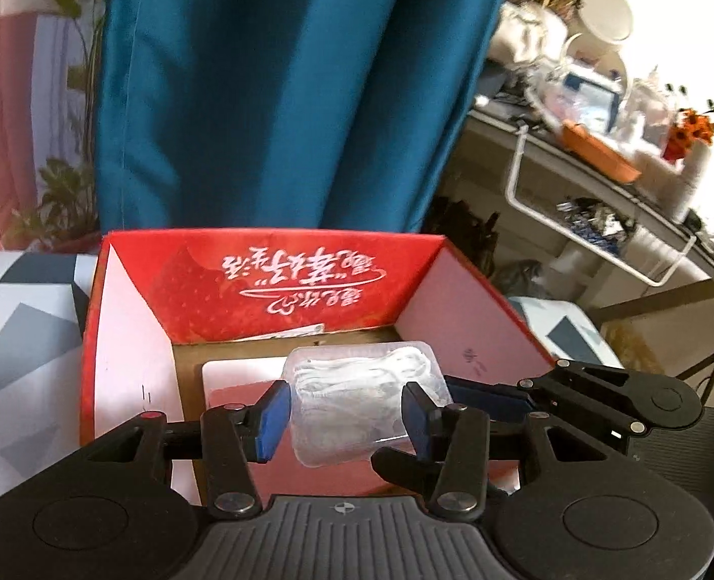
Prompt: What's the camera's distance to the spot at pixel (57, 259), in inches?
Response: The camera is 14.1 in from the spot at pixel (57, 259).

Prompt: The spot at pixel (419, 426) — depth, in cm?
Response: I'd estimate 11.4 cm.

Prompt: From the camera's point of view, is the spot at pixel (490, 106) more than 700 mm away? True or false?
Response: false

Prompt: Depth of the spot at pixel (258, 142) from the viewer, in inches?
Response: Roughly 12.8 in.

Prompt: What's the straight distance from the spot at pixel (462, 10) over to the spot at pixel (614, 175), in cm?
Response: They're about 33.6 cm apart.

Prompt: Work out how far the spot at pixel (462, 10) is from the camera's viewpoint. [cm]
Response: Estimated at 29.1 cm.

